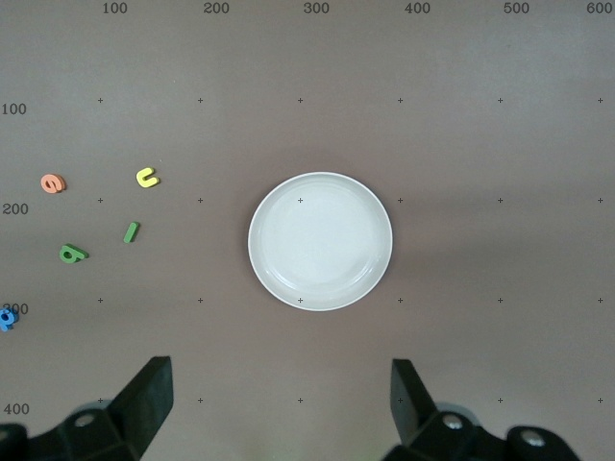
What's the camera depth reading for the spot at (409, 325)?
569 millimeters.
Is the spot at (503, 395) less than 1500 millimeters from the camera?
Yep.
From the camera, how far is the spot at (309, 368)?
584 millimeters.
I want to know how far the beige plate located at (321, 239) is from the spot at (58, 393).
486 millimeters.
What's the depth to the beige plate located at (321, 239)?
529 millimeters.
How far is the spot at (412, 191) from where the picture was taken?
518 millimeters.
